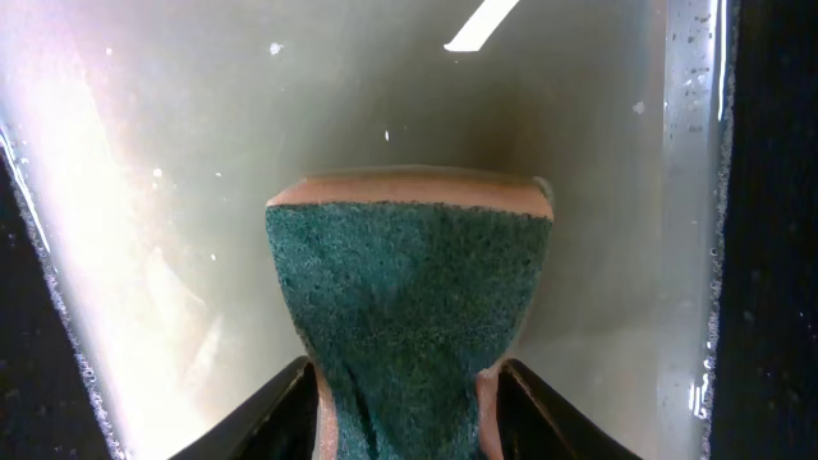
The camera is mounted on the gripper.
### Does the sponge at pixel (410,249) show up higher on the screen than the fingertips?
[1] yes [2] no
1

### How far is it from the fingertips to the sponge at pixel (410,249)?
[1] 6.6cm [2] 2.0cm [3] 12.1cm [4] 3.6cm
4

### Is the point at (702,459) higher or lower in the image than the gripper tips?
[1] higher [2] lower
2

